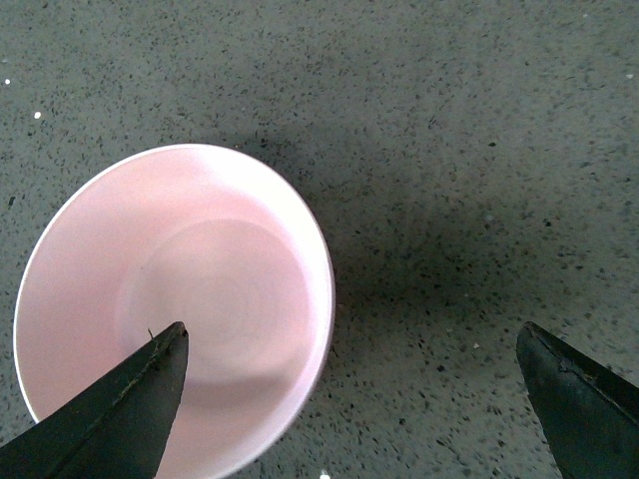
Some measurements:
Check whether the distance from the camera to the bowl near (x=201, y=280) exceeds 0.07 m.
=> yes
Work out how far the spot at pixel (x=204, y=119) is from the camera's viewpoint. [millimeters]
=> 210 mm
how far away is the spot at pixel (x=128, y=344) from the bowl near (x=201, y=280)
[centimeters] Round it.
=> 4 cm
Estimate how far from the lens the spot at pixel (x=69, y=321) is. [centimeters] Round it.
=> 16 cm
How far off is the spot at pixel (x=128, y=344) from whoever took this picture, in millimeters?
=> 176 mm
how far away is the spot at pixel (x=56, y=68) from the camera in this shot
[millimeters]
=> 237 mm
